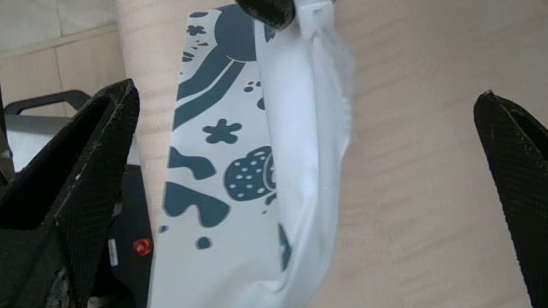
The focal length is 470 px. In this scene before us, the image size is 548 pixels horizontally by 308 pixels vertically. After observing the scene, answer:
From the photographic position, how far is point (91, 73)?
1146mm

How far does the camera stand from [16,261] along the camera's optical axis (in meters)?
0.069

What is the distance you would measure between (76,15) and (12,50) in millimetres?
190

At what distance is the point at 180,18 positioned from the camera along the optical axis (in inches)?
10.75

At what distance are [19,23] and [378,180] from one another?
4.095 feet

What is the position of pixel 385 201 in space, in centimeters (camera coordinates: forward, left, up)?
(24.8, -5.9, -2.4)

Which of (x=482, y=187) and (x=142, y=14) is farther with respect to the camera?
(x=142, y=14)

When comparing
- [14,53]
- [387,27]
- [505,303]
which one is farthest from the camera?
[14,53]

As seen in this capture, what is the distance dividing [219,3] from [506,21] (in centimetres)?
17.1

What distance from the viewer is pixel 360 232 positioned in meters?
0.245

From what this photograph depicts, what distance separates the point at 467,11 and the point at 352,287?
0.172m

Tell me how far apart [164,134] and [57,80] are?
102.3 centimetres

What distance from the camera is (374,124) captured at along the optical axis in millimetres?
258

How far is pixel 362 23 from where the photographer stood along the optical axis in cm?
26.9

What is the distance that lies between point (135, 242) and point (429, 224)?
0.632 metres

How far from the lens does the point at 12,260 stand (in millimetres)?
69

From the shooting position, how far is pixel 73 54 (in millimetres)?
1159

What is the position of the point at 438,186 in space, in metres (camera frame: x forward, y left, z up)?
(0.249, -0.088, -0.016)

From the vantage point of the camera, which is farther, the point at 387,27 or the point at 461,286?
the point at 387,27

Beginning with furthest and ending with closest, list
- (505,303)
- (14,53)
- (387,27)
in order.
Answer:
(14,53) > (387,27) > (505,303)

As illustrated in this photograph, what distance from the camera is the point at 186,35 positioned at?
269mm

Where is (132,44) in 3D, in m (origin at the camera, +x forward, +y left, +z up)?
(0.280, 0.088, 0.069)

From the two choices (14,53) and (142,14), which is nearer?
(142,14)
